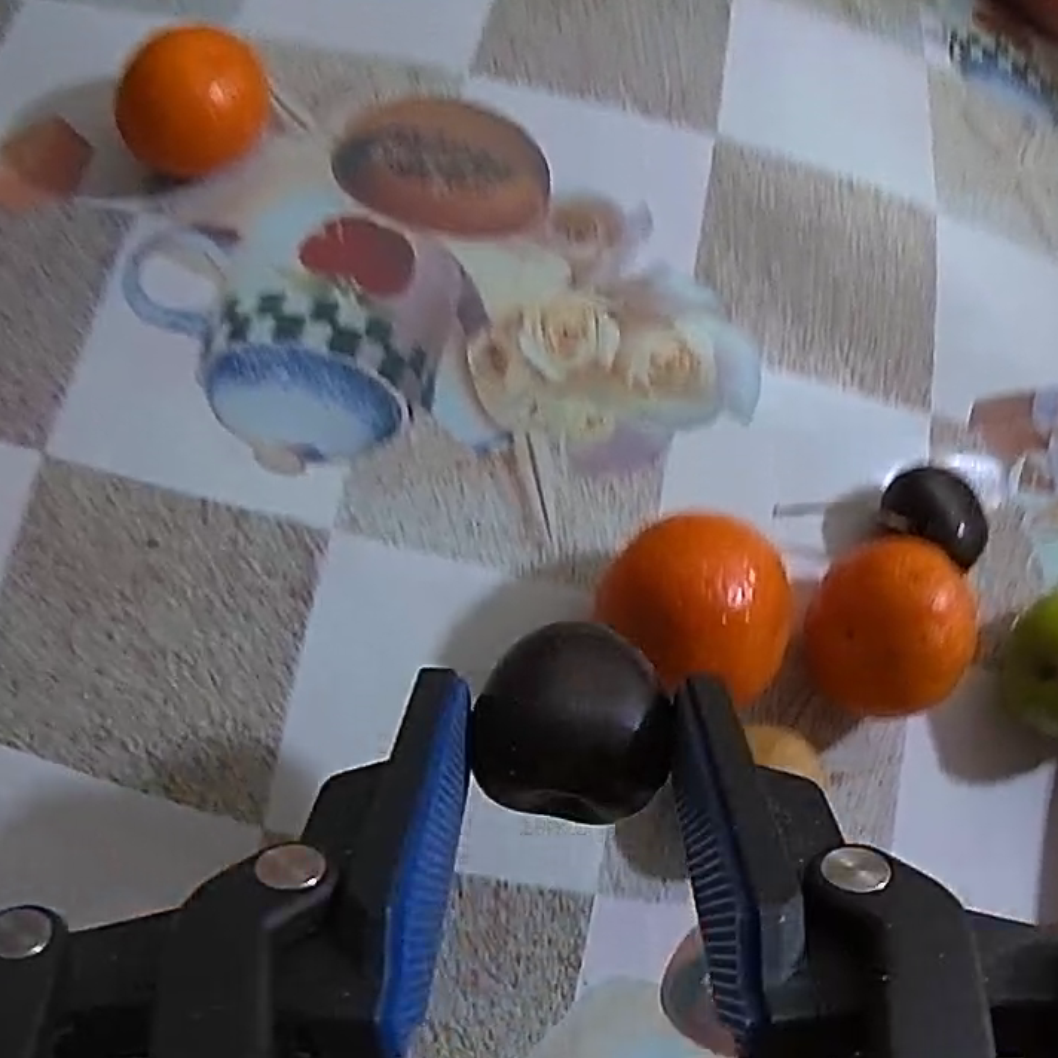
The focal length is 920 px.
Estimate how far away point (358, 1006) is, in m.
0.067
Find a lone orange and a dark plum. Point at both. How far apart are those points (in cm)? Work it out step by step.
Lone orange: pixel (192, 101), depth ≈ 17.7 cm
Dark plum: pixel (571, 748), depth ≈ 11.6 cm
Difference in the image plane ≈ 14.1 cm
Depth difference = 17.7 − 11.6 = 6.1 cm
Distance = √(difference in the image plane² + depth difference²) = √(14.1² + 6.1²) = 15.4 cm
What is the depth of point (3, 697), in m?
0.156
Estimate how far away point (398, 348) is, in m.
0.196
